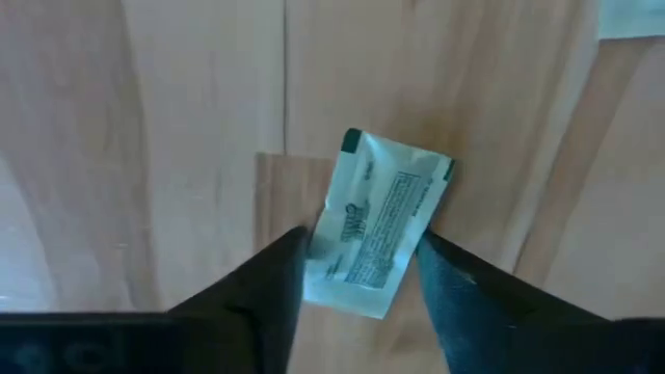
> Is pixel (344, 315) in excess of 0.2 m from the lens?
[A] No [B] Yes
[A] No
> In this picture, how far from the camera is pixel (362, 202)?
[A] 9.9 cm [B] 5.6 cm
[A] 9.9 cm
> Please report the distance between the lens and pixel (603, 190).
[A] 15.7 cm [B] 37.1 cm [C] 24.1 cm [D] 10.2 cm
[D] 10.2 cm
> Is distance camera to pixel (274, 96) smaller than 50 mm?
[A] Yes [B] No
[B] No
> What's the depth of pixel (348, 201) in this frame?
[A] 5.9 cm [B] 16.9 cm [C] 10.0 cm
[C] 10.0 cm
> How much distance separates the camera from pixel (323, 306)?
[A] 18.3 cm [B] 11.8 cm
[B] 11.8 cm
